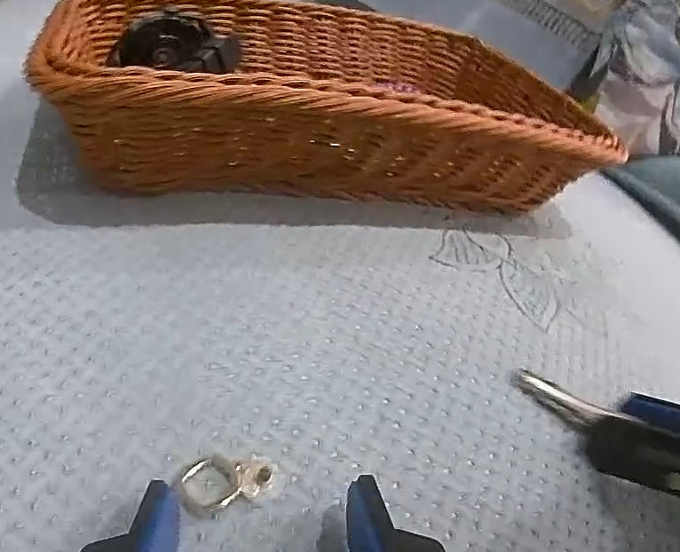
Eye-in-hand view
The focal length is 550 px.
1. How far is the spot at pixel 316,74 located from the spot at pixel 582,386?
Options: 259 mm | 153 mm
259 mm
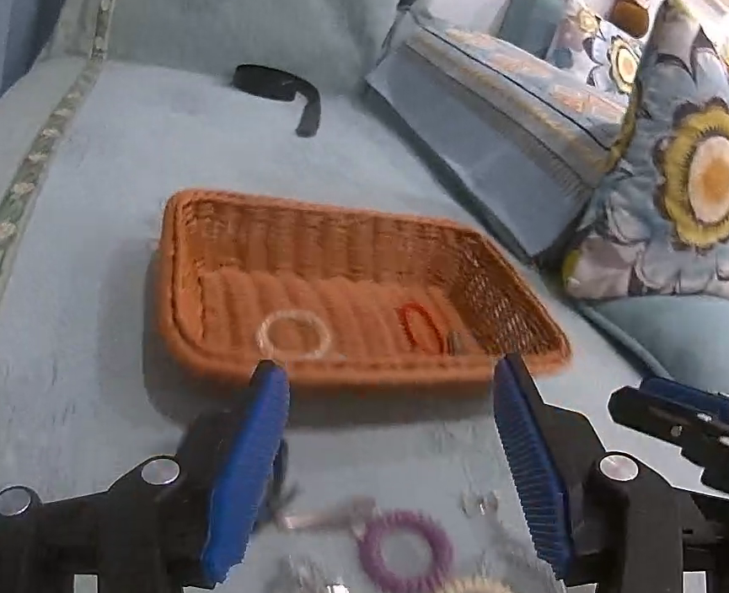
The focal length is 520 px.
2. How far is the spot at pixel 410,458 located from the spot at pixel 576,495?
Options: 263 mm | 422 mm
263 mm
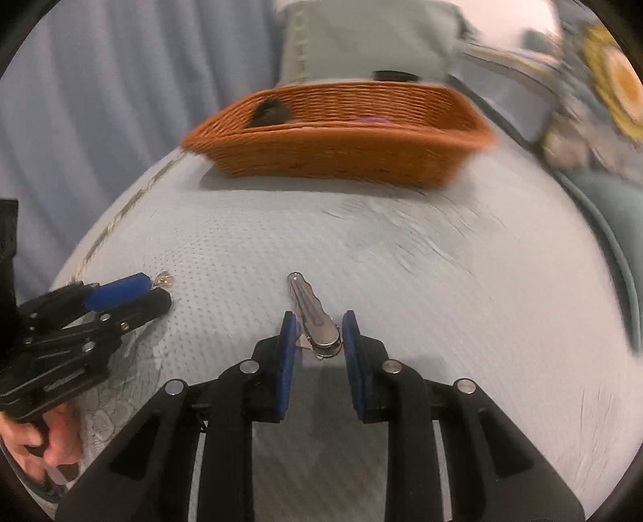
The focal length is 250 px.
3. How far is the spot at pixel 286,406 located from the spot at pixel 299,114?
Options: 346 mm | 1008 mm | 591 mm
346 mm
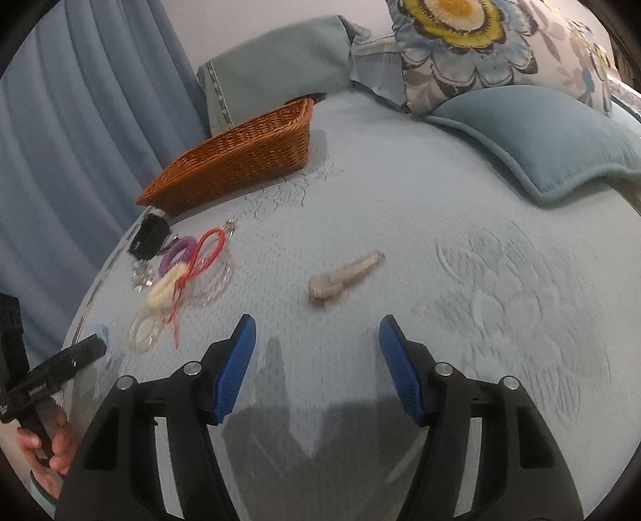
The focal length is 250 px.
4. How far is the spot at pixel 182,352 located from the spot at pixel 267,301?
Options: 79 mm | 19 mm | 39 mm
79 mm
